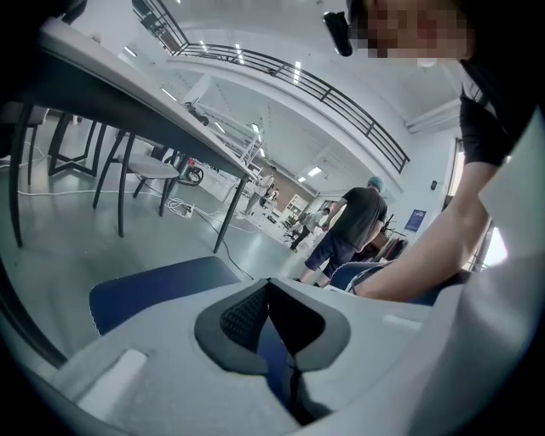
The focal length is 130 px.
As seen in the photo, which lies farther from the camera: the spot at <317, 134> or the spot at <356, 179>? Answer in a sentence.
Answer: The spot at <356, 179> is the more distant one.
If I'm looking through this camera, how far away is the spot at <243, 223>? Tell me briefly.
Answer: Approximately 223 centimetres.
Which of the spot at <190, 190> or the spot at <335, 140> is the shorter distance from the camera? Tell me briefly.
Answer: Closer: the spot at <190, 190>
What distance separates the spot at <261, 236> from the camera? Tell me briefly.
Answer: Estimated at 227 centimetres.
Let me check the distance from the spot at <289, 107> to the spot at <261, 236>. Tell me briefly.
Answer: Looks like 261 centimetres.
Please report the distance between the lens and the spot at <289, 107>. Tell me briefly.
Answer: 212 centimetres.
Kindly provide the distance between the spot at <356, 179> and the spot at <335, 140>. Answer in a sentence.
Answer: I get 207 centimetres.
